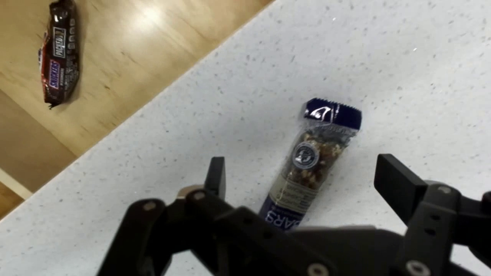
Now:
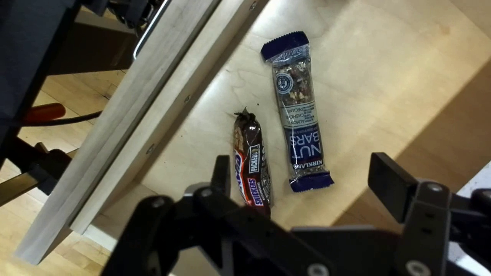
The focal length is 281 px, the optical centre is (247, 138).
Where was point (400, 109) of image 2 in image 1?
[213, 23]
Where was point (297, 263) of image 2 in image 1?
on the gripper
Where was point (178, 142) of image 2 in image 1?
out of view
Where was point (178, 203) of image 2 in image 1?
on the gripper
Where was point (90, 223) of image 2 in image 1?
out of view
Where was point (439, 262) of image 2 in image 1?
on the gripper
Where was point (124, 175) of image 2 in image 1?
out of view
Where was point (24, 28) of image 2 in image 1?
out of view
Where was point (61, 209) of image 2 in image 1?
out of view
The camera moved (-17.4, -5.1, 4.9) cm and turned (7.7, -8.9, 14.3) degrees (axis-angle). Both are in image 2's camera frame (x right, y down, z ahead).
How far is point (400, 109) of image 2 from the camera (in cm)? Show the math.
In image 1: (213, 23)
Lens distortion: small
Corrected for the turn = (213, 23) rotated by (-7.7, 8.9, -14.3) degrees = (236, 72)
Shift in x = 236 - 400 = -164 px
Pixels from centre = 236 - 247 = -11 px
Depth = (focal length * move right - pixels from centre * move ahead) / shift = (281 * (-17.4) - (-11) * 4.9) / (-164) = (-4889.4 - (-53.9)) / (-164) = -4835.5 / (-164) = 29.5 cm
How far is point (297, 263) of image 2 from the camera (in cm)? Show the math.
In image 1: it moves with the camera, so can't triangulate
Depth by eye ~ 7.3 cm
